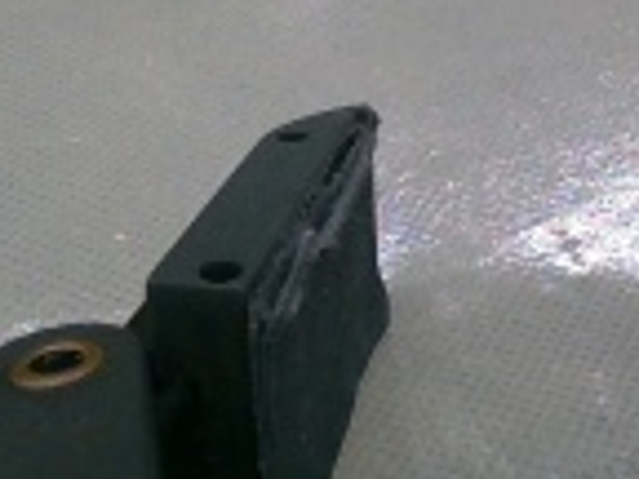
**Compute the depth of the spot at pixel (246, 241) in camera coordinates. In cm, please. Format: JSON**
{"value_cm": 8.1}

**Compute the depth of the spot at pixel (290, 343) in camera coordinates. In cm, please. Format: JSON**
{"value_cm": 8.2}

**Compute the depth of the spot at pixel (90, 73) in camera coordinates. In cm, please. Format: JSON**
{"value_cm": 19.8}

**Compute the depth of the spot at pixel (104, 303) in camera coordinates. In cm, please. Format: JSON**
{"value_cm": 13.7}

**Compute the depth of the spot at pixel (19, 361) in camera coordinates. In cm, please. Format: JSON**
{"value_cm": 7.4}

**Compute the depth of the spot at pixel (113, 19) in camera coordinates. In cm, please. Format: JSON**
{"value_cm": 21.2}

